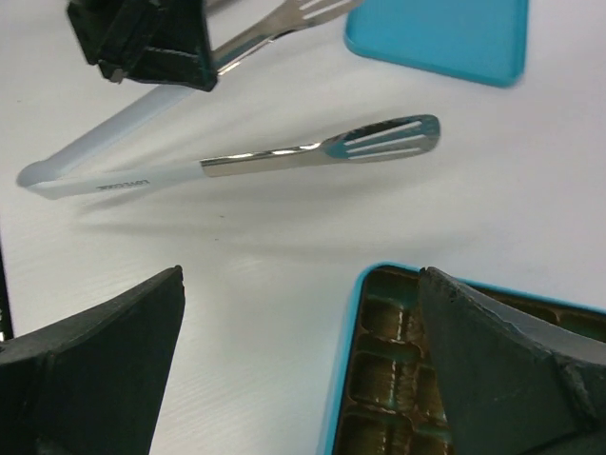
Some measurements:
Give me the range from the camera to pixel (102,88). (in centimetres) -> 39.1 centimeters.
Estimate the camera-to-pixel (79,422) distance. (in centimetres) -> 8.0 centimeters.
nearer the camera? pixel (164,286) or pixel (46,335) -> Pixel (46,335).
